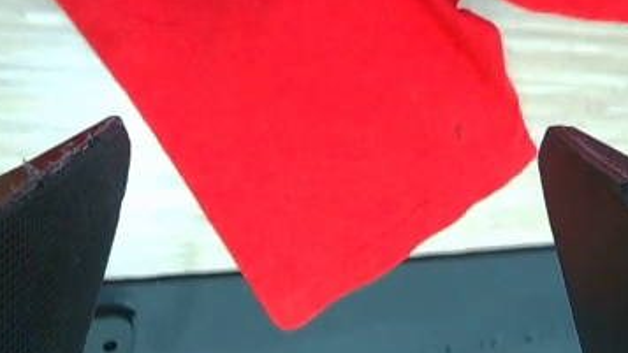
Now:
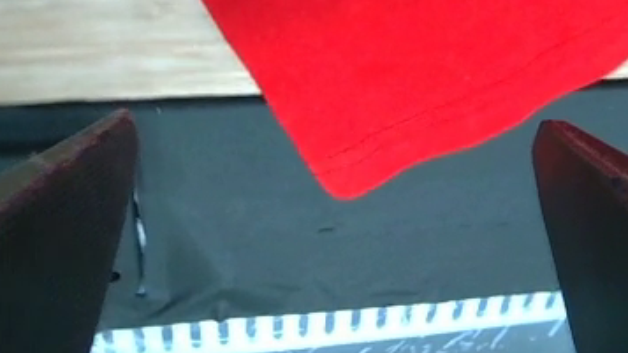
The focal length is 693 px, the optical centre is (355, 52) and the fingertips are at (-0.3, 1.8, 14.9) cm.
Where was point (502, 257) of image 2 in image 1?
out of view
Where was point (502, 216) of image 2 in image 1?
out of view
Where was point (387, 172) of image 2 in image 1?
[317, 307]
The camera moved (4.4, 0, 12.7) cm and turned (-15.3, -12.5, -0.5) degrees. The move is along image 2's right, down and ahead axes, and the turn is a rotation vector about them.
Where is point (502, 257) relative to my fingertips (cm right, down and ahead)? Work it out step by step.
Match in image 1: out of view, so can't triangulate
Depth ≈ 28.3 cm
Right of the camera = (x − centre x) × depth ÷ focal length = (502 − 355) × 28.3 ÷ 693 = 6.0 cm
Down from the camera = (y − centre y) × depth ÷ focal length = (257 − 52) × 28.3 ÷ 693 = 8.4 cm
From the fingertips = (right, down, depth) − fingertips = (6.0, 8.4, 28.3) − (-0.3, 1.8, 14.9) = (6.3, 6.6, 13.4) cm
Would closing now pinch that exact spot? no
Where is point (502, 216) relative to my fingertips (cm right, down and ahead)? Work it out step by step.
Match in image 1: out of view, so can't triangulate
Depth ≈ 27.1 cm
Right of the camera = (x − centre x) × depth ÷ focal length = (502 − 355) × 27.1 ÷ 693 = 5.7 cm
Down from the camera = (y − centre y) × depth ÷ focal length = (216 − 52) × 27.1 ÷ 693 = 6.4 cm
From the fingertips = (right, down, depth) − fingertips = (5.7, 6.4, 27.1) − (-0.3, 1.8, 14.9) = (6.0, 4.6, 12.2) cm
Would closing now pinch that exact spot? no
